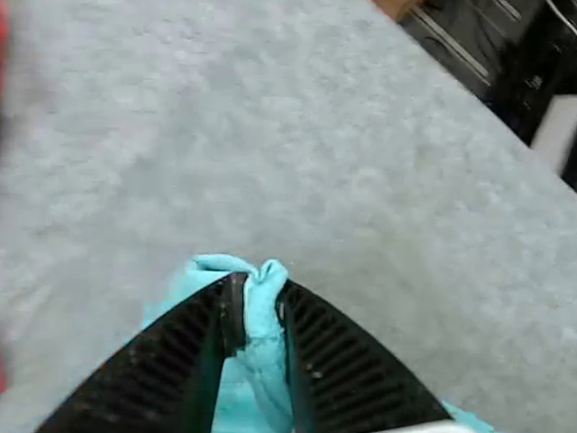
### Report the depth value at the surface at (45,392). Answer in m. A rough figure will do. Format: JSON
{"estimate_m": 0.29}

### Distance of the surface at (59,9) relative to the teal shirt seen at (254,330) in m? A rough figure will do. Format: JSON
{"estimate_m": 0.29}

### I'm wondering how far the surface at (539,252) is from the surface at (536,304). Answer in m. A rough figure will do. Format: JSON
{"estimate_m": 0.04}

### Depth estimate for the teal shirt seen at (254,330), please. Answer in m. A rough figure will do. Format: JSON
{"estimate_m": 0.12}

### What's the range from the camera to the surface at (539,252) in m? A rough figure will do. Format: JSON
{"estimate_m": 0.42}

